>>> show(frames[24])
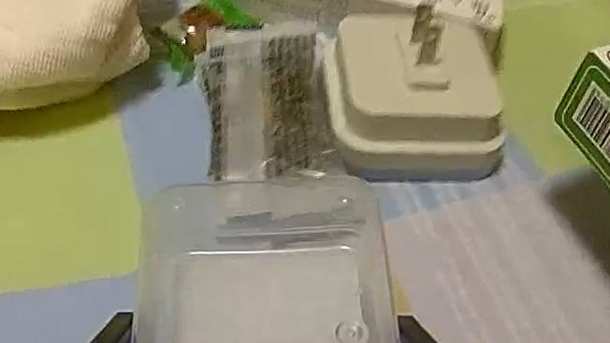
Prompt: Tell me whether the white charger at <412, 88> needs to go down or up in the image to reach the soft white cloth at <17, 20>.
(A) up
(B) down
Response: (A) up

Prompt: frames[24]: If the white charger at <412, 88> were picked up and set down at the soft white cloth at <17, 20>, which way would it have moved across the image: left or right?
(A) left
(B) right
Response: (A) left

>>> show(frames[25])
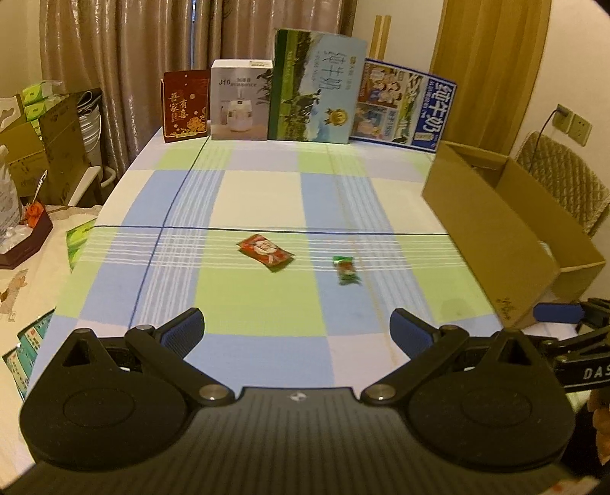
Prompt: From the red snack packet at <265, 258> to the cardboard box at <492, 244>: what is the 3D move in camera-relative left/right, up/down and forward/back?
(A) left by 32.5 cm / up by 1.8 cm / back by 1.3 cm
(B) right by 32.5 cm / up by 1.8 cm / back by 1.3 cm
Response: (B) right by 32.5 cm / up by 1.8 cm / back by 1.3 cm

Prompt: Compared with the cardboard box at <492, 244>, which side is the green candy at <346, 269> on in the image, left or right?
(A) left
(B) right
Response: (A) left

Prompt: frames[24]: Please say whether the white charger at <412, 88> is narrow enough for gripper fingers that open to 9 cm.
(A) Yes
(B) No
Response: (A) Yes

